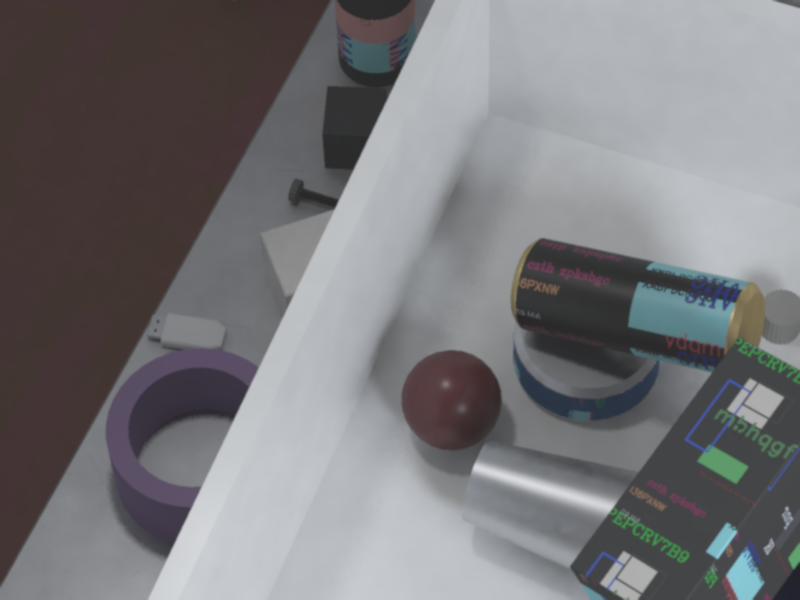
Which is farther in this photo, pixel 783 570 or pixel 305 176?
pixel 305 176

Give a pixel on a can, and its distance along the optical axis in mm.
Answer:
(634,304), 1508 mm

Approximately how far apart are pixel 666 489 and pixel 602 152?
36.8 cm

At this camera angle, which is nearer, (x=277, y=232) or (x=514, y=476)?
(x=514, y=476)

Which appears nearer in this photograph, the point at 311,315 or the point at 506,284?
the point at 311,315

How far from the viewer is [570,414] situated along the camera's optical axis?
157.4 cm

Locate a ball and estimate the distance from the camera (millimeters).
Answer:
(451,400), 1531 millimeters

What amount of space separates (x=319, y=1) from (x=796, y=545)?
3.966 feet

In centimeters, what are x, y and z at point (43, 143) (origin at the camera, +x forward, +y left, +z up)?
(244.1, 31.5, 13.8)

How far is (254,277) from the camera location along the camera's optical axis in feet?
5.389

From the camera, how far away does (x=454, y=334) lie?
161.5cm

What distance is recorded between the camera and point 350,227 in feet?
4.778

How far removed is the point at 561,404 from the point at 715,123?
19.5 cm

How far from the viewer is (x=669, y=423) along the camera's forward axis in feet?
5.187

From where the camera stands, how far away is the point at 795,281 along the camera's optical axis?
163.0cm

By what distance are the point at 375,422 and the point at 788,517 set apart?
292mm

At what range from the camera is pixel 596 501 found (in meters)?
1.484

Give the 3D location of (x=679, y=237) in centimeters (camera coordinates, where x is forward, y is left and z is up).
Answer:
(164.8, -16.7, 3.7)

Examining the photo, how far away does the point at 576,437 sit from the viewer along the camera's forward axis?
62.10 inches
